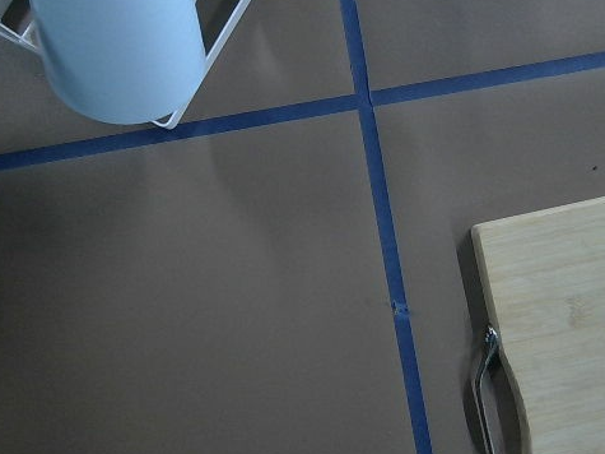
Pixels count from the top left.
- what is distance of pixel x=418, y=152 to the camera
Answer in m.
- Looking through the camera, pixel x=418, y=152 is about 0.365 meters away.
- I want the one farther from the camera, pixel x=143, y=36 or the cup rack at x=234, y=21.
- Between the cup rack at x=234, y=21 and pixel x=143, y=36, the one that lies farther from the camera is the cup rack at x=234, y=21.
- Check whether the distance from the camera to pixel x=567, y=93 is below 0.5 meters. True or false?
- True.
